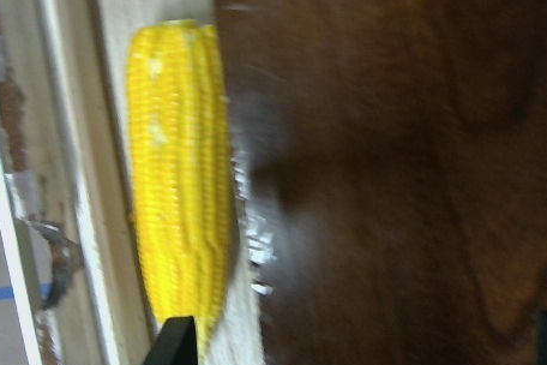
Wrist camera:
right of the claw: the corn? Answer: no
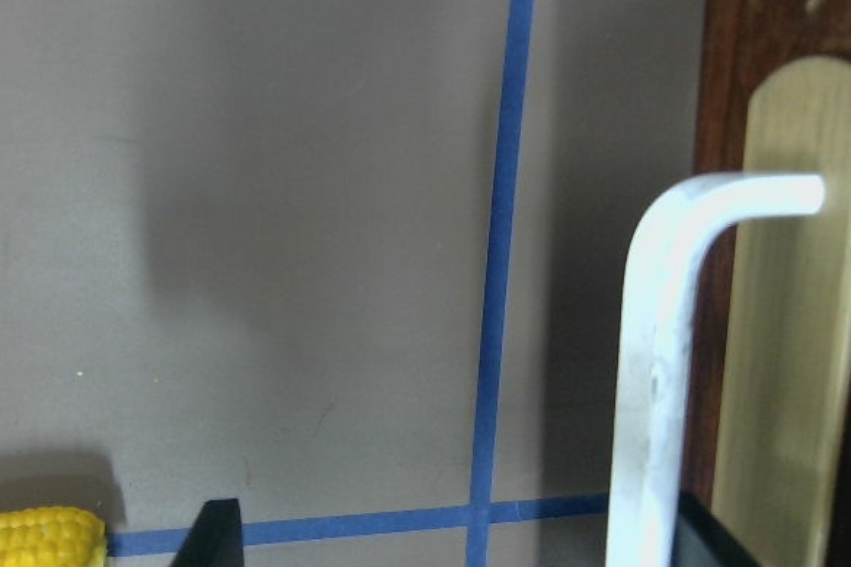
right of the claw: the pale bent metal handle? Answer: yes
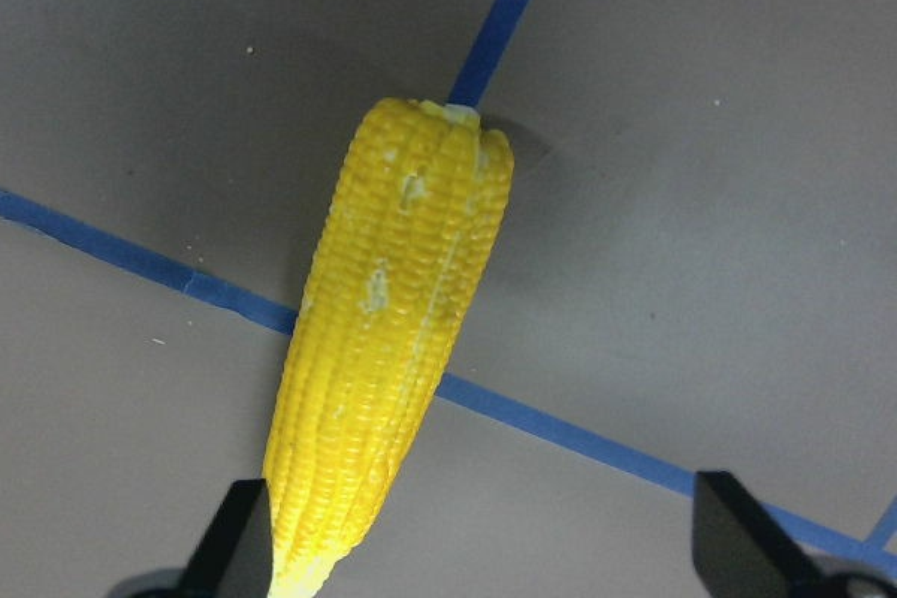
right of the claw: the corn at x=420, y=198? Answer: no
